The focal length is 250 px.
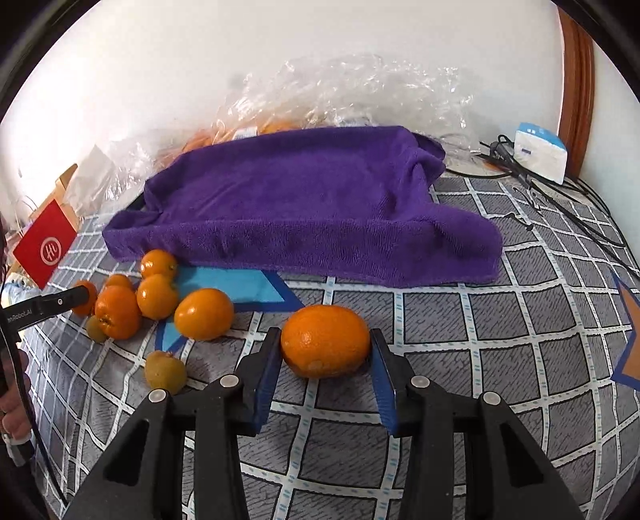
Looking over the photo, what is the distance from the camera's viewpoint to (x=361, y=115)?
0.291 m

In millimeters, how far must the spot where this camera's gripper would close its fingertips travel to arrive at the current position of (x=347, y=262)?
48

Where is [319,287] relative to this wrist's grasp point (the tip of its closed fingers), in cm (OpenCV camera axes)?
(-0.4, -2.7, 2.6)

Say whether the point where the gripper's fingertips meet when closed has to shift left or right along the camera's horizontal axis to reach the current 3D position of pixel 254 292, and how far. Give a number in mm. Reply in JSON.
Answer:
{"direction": "left", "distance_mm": 48}

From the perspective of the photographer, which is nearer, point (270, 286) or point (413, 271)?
point (413, 271)

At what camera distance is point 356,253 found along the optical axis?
5.68 inches

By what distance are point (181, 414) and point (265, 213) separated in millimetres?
182

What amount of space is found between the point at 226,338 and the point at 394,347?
0.320 feet

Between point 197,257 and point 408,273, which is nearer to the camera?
point 408,273

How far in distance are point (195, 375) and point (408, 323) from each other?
12.7cm

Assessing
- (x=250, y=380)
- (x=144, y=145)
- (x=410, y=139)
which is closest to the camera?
(x=250, y=380)

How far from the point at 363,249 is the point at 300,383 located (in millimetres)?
81

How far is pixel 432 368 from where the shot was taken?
0.359ft

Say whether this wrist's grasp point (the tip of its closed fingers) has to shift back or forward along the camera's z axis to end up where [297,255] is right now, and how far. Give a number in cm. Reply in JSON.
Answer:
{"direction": "forward", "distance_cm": 2.6}

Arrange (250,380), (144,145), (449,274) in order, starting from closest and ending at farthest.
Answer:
1. (250,380)
2. (449,274)
3. (144,145)

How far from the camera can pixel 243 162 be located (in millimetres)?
306

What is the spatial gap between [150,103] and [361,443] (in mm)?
723

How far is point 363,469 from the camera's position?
0.082 meters

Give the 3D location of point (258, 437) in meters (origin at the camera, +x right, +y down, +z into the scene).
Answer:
(-0.032, 0.080, 0.096)

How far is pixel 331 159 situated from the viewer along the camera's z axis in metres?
0.274

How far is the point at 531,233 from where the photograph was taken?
0.150 metres

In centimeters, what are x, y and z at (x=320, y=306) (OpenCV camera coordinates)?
(-0.2, 1.5, 11.1)

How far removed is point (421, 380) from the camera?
0.076 m

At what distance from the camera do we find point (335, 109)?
1.016 feet

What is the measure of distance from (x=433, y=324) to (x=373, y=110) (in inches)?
12.27

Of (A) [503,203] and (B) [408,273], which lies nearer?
(B) [408,273]

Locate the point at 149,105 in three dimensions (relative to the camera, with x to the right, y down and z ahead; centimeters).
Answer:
(-43.5, -41.2, 38.6)
